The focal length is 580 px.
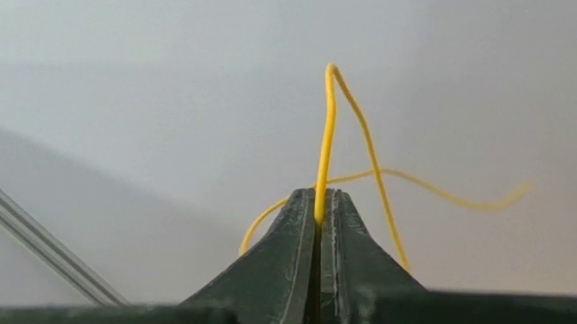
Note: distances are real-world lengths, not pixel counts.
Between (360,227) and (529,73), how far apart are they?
0.578m

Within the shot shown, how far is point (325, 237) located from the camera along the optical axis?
111mm

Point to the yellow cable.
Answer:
(330, 122)

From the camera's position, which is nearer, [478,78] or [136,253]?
[478,78]

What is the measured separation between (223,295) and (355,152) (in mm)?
677

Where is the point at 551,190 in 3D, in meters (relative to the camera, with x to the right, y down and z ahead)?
(0.329, 0.035, 0.702)

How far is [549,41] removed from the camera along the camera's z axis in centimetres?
59.4

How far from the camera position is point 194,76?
752mm

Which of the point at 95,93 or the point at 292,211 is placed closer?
the point at 292,211

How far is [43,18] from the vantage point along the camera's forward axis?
767mm

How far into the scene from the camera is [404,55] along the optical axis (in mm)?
652

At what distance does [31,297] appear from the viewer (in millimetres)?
999

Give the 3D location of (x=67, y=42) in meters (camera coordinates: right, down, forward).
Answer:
(-0.295, -0.161, 0.777)

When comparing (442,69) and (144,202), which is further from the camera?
(144,202)

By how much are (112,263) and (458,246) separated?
598 mm

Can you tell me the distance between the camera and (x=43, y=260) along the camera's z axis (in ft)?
3.407

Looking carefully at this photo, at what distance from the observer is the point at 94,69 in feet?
2.602

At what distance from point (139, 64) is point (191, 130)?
0.370 ft
